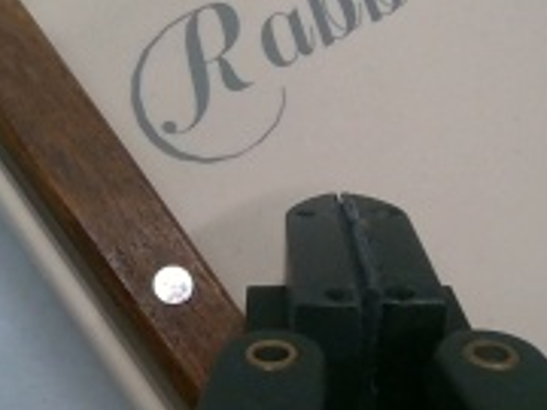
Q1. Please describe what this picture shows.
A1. A dark gripper is positioned over a pale surface with ornate grey lettering, beside a brown wooden strip bearing a shiny round spot.

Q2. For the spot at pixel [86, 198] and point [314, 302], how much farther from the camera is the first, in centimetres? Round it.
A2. 2

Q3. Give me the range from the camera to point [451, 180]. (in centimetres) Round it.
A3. 13

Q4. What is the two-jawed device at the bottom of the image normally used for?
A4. Grasping and holding objects

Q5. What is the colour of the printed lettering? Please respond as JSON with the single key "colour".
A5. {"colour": "grey"}

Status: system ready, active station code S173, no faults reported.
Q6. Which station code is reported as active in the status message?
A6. The active station code is S173.

